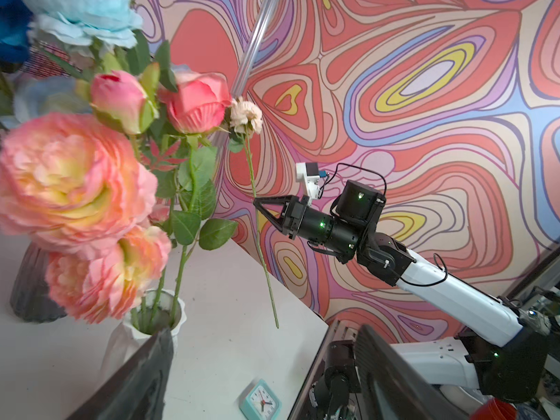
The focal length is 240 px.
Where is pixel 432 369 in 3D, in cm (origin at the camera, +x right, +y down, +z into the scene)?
(26.5, 26.3, 43.7)

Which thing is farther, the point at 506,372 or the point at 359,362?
the point at 506,372

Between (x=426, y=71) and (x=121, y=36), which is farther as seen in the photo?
(x=426, y=71)

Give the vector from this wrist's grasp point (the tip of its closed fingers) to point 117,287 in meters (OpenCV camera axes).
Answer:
(-0.097, -0.003, 0.049)

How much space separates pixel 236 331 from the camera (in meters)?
0.593

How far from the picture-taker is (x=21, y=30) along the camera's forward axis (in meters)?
0.162

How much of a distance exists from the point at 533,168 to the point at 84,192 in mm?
844

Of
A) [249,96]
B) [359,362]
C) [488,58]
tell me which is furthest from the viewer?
[249,96]

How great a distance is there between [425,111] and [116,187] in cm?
75.9

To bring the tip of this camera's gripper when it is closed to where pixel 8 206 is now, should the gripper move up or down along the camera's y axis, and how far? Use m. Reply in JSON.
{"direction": "up", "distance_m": 0.051}

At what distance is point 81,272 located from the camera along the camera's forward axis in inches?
5.30

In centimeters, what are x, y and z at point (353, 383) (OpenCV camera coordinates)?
(14.1, 31.6, 47.4)

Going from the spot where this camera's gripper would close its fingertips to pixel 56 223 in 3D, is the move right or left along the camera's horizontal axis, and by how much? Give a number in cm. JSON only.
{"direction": "left", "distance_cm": 10.3}

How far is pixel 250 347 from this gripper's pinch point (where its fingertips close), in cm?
55.3

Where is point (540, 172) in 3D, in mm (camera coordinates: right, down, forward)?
(603, -83, 587)

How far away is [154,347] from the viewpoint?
7.8 centimetres

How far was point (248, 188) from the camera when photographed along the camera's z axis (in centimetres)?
93.7

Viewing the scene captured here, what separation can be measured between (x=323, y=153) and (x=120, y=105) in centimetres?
73.0

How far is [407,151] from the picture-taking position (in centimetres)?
69.0

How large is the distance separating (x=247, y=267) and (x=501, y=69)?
2.768ft

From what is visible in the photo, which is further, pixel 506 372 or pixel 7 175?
pixel 506 372

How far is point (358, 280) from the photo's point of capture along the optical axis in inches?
31.15

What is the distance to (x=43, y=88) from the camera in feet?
0.657

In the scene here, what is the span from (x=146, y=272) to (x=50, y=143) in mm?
88

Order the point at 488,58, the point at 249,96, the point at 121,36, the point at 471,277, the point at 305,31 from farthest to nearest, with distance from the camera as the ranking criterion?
the point at 249,96 > the point at 305,31 > the point at 471,277 > the point at 488,58 > the point at 121,36

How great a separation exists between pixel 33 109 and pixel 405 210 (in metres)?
0.785

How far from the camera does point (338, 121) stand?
0.758 meters
